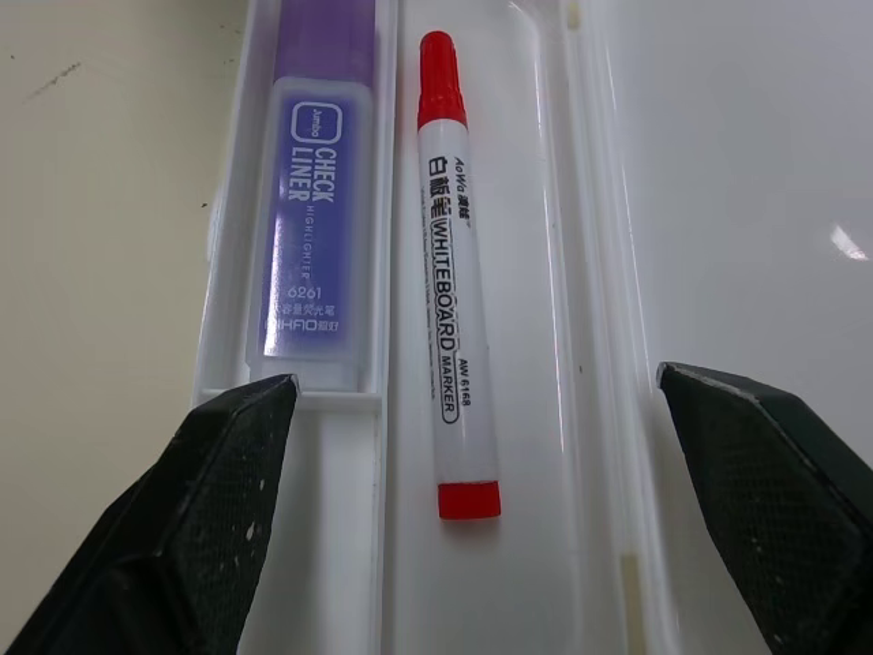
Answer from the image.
The Euclidean distance from the thick purple marker at (315, 231) to the slim white red-capped marker at (453, 328) measures 3.8 centimetres.
For the slim white red-capped marker at (453, 328), the width is 1.3 centimetres.
The real-world width of the white-barrelled red marker at (453, 273) is close to 1.3 centimetres.
